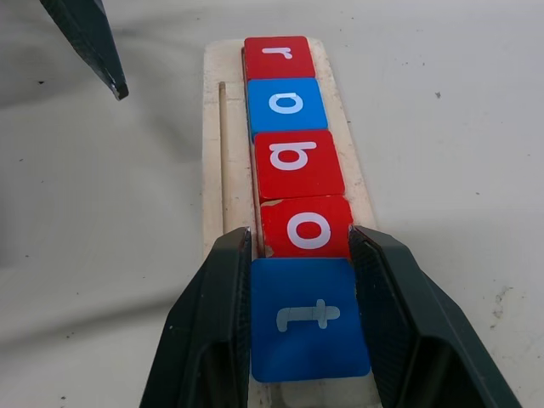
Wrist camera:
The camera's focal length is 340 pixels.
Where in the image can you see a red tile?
[297, 162]
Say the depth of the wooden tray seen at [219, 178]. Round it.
13 centimetres.
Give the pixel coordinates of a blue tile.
[286, 104]
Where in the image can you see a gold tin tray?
No gold tin tray visible.
